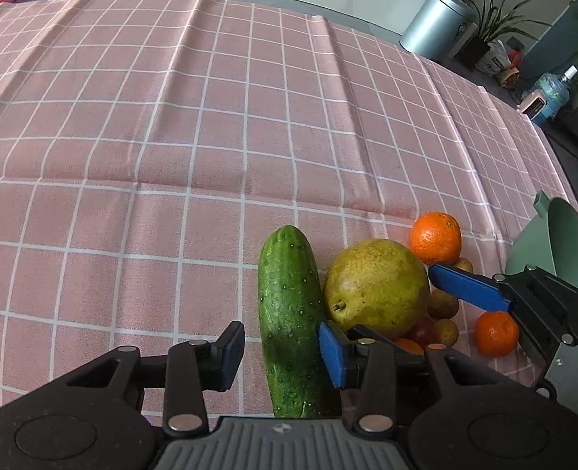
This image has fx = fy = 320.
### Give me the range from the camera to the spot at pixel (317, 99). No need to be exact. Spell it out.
three hundred three millimetres

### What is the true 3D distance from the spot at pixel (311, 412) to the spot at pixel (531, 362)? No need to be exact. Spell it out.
two hundred seventy-eight millimetres

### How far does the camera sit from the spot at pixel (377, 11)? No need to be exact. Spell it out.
one thousand three hundred forty-one millimetres

